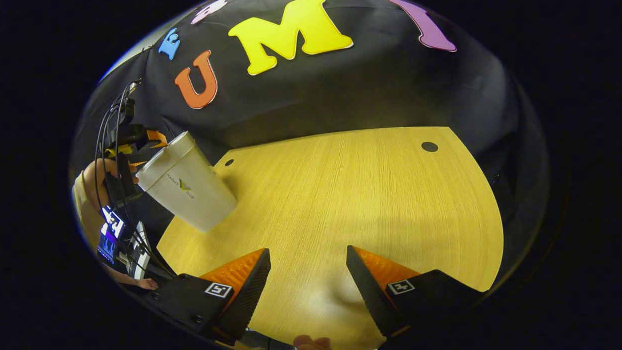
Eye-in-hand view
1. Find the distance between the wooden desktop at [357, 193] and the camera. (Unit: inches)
14.1 inches.
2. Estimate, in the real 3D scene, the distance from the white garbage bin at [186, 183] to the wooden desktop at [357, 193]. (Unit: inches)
17.1 inches.
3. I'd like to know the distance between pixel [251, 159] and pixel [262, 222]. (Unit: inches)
15.1 inches.
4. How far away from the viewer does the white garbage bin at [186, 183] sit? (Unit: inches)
13.0 inches.
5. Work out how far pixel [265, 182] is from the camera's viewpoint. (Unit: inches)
19.9 inches.
